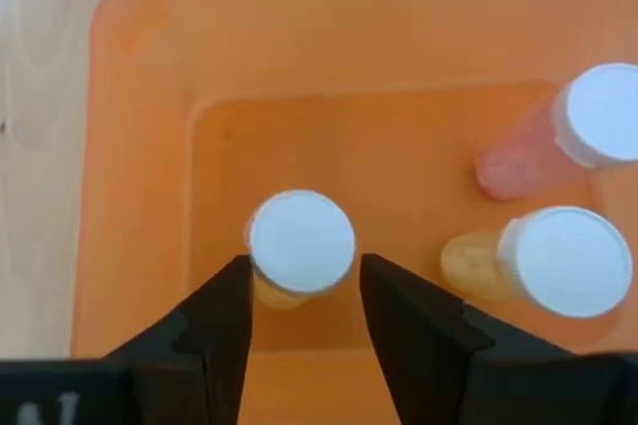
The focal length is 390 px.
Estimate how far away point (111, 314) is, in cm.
16.0
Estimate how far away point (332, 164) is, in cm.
16.3
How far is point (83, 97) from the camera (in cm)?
17.8
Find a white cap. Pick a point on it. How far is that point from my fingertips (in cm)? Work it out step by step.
Where the fingertips would meet: at (312, 275), depth ≈ 10.9 cm
White cap: at (563, 250), depth ≈ 8.9 cm
Forward = object depth − fingertip depth = 8.9 − 10.9 = -2.0 cm
Right of the fingertips ≈ 5.6 cm
Down from the fingertips ≈ -0.9 cm
Distance = √(forward² + right² + down²) = √((-2.0)² + 5.6² + (-0.9)²) = 6.0 cm
